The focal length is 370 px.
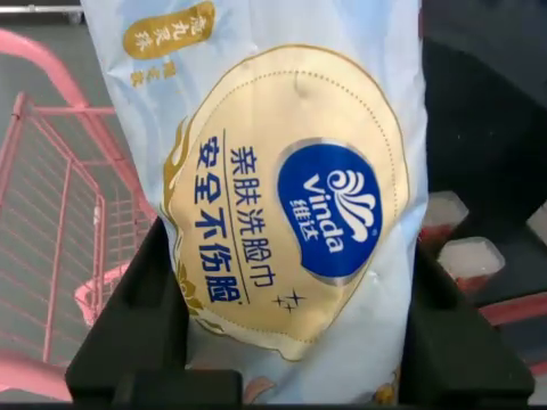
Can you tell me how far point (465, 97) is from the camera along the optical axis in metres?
0.70

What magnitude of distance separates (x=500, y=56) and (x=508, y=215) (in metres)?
0.54

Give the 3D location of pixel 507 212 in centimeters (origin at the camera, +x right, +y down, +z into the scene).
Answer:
(47.3, 1.6, 80.4)

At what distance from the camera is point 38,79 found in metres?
1.77

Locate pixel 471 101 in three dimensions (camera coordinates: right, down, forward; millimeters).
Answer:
(355, -186, 713)

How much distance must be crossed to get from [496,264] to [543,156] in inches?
14.91

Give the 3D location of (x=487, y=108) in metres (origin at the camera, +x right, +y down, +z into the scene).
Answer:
(0.397, -0.180, 0.739)

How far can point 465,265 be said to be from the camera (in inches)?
23.70

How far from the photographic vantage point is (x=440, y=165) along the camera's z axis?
0.81 meters

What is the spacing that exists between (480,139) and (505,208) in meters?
0.15

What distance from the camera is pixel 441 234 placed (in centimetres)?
68.1

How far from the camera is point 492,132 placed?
791 mm

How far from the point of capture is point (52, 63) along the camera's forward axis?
1.572 ft

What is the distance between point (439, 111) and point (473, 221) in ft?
0.78

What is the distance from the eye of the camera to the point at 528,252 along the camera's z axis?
0.75 meters

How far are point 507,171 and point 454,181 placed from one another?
5.12 inches

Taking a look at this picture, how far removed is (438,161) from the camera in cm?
80.4
